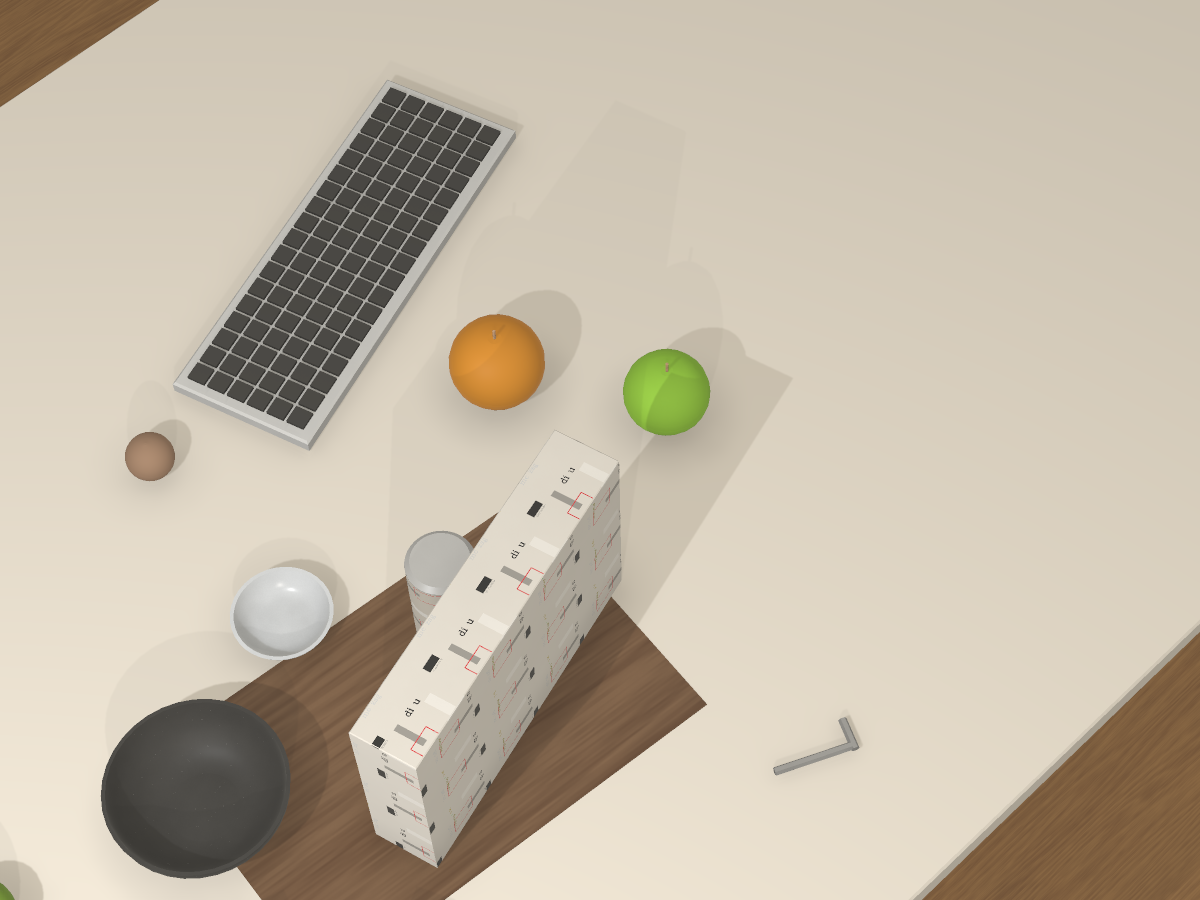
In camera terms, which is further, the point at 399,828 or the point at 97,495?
the point at 97,495

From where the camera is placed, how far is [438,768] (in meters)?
1.63

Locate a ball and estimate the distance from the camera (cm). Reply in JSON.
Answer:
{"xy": [149, 456], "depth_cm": 188.5}

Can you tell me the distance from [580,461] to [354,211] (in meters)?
0.44

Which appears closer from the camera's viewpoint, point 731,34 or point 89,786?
point 89,786

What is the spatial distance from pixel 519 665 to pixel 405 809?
131 mm

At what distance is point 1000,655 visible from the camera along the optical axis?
71.81 inches

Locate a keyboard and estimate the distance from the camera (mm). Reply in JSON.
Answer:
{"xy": [345, 265], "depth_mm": 1999}

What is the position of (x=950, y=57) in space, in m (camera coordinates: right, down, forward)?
(0.315, -0.353, 2.124)

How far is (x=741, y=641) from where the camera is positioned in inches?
72.20

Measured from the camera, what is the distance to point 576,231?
203.4 centimetres

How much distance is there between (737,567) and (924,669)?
168 mm

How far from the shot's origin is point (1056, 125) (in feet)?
6.83

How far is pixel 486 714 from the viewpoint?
66.11 inches

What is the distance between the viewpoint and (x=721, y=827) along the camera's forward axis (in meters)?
1.76

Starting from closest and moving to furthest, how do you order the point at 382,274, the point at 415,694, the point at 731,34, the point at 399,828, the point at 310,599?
the point at 415,694 → the point at 399,828 → the point at 310,599 → the point at 382,274 → the point at 731,34

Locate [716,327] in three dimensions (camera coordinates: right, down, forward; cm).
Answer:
(9.8, -10.3, 198.2)

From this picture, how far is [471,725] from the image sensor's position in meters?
1.66

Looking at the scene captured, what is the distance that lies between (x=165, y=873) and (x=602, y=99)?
2.641 feet
